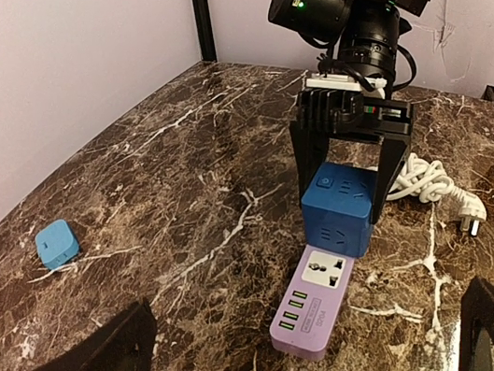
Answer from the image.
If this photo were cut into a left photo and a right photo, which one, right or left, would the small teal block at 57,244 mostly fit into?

Left

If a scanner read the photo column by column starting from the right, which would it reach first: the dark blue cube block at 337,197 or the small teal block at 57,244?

The dark blue cube block

